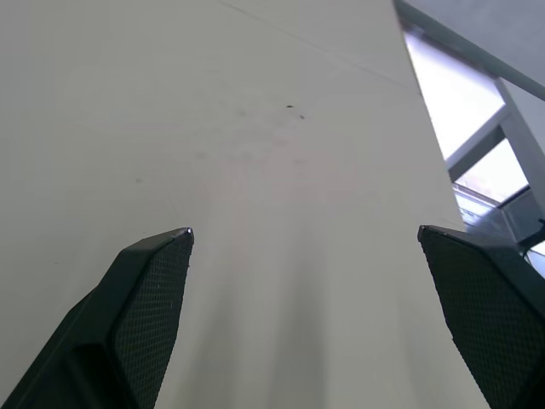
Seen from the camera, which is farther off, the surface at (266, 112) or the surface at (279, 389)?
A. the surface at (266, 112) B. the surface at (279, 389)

A

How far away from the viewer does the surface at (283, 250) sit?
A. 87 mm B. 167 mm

B

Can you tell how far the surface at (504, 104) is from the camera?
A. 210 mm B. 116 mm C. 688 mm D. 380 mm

C

